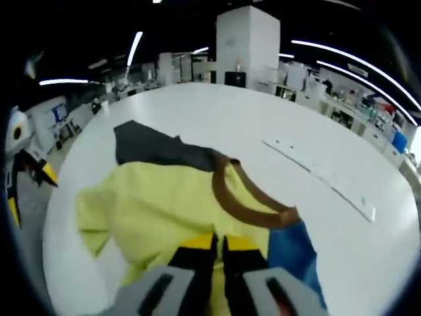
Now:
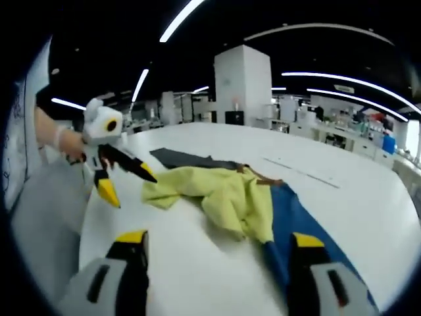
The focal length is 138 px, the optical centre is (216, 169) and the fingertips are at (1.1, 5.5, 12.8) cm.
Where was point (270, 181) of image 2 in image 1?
[274, 212]
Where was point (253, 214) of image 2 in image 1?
out of view
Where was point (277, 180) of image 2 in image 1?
[288, 211]
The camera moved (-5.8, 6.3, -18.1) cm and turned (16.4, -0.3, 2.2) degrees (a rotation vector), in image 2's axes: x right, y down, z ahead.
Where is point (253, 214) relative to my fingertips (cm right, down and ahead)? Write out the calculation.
Same point in image 1: out of view, so can't triangulate
Estimated depth: about 20.0 cm
Right of the camera: about 5.7 cm
Down from the camera: about 6.9 cm
From the fingertips = (right, down, depth) - fingertips = (5.7, 6.9, 20.0) - (1.1, 5.5, 12.8) = (4.6, 1.4, 7.2) cm
Between the fingers? no
